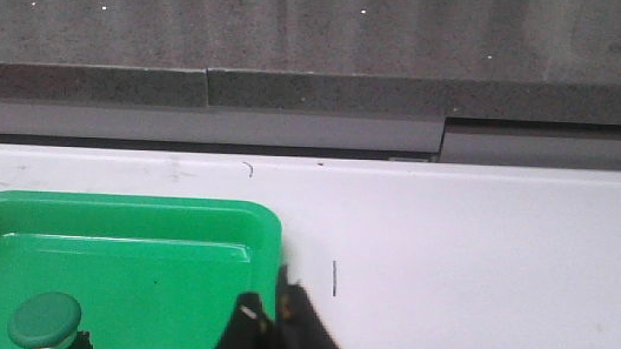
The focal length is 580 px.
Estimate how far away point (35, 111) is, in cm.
59.0
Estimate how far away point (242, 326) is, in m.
0.096
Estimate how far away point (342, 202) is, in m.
0.524
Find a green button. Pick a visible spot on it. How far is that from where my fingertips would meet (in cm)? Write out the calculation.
Where the fingertips would meet: pixel (276, 335), depth ≈ 11.7 cm
Green button: pixel (47, 319), depth ≈ 31.1 cm
Forward = object depth − fingertip depth = 31.1 − 11.7 = 19.4 cm
Right of the fingertips ≈ -11.8 cm
Down from the fingertips ≈ 4.4 cm
Straight-line distance = √(forward² + right² + down²) = √(19.4² + (-11.8)² + 4.4²) = 23.1 cm
